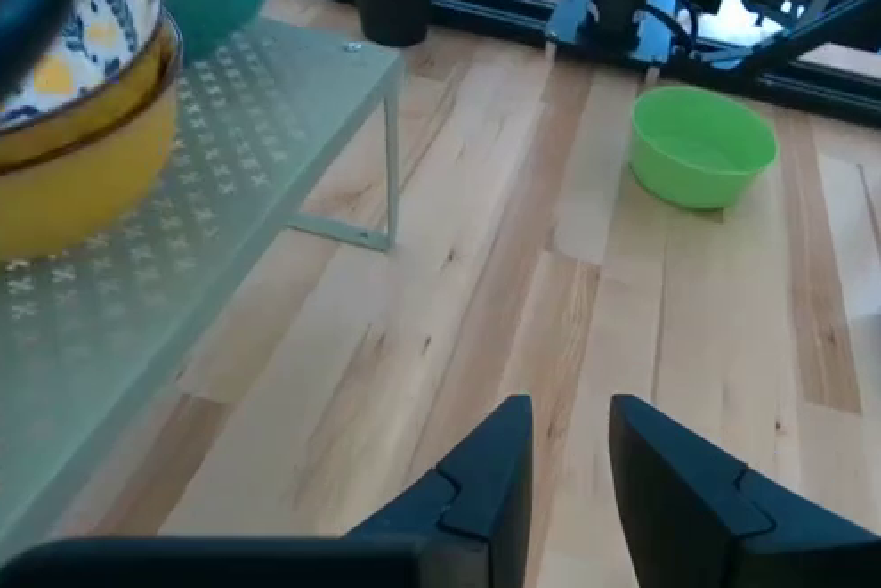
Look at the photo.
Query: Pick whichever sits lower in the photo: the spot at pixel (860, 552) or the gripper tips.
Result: The spot at pixel (860, 552)
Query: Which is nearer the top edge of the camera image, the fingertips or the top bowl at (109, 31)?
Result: The top bowl at (109, 31)
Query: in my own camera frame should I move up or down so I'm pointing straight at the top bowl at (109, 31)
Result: Up
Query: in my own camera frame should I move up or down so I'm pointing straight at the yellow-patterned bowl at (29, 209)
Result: Up
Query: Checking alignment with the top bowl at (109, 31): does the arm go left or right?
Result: Left
